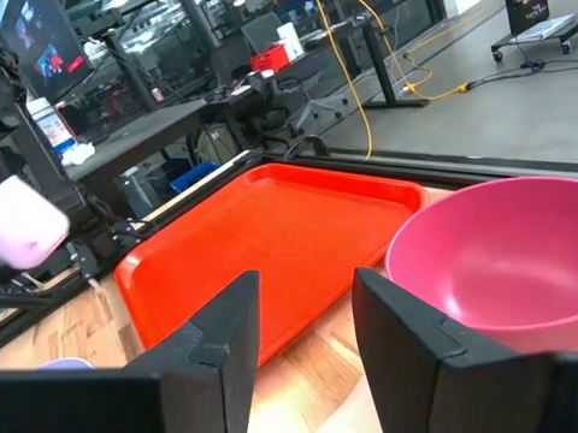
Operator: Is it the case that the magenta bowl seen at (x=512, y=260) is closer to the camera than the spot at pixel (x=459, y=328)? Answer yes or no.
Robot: No
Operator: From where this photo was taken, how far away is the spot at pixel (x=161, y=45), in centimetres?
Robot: Roughly 368.7cm
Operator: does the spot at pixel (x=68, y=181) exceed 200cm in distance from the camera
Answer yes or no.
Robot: No
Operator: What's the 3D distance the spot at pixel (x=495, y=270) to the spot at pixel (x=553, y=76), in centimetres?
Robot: Roughly 337.2cm
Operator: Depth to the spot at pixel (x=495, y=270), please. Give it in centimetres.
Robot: Roughly 32.3cm
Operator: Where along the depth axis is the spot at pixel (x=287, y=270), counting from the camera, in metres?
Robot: Roughly 0.476m
